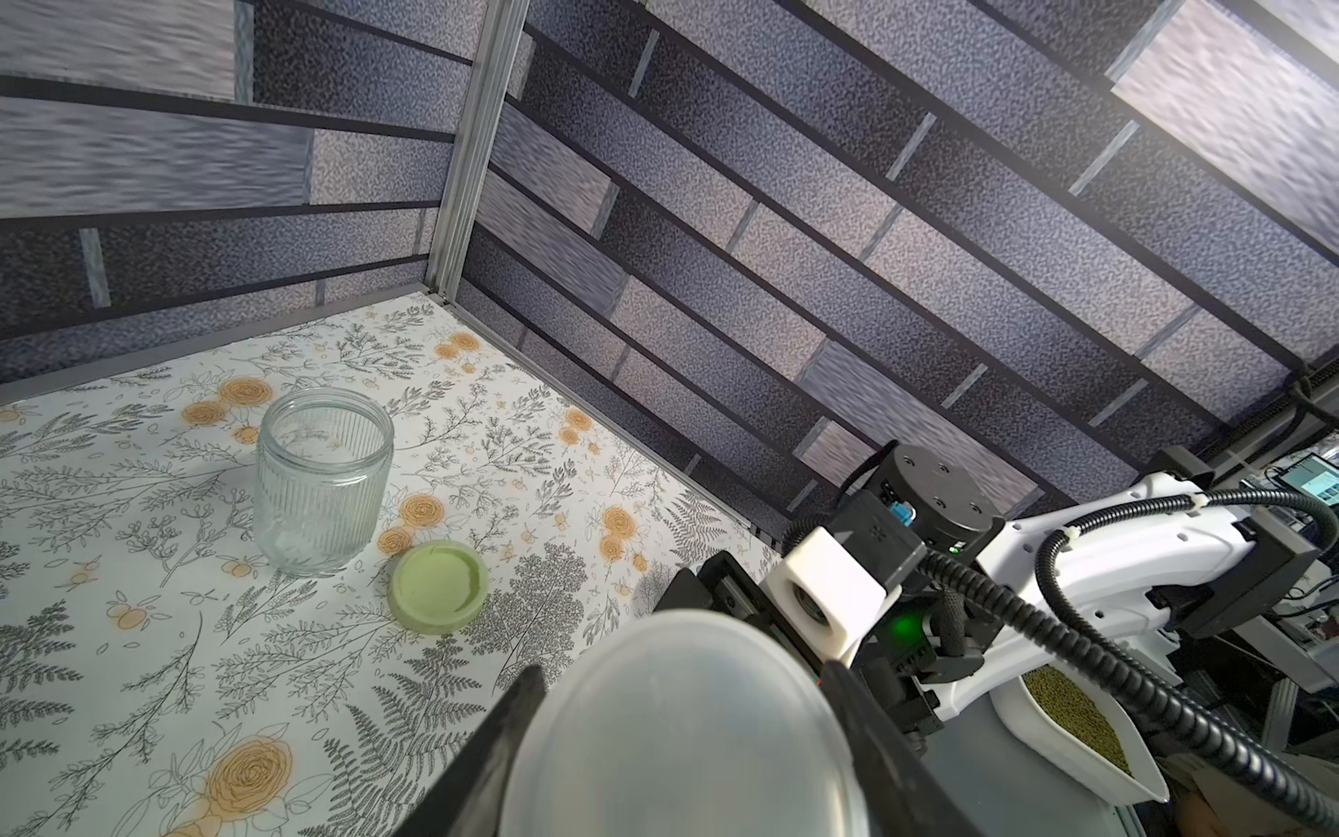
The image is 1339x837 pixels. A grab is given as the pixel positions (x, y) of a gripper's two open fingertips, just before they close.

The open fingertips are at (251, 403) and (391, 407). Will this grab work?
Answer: No

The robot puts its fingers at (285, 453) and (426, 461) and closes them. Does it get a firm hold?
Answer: No

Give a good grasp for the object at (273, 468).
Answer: [[245, 458], [397, 468]]

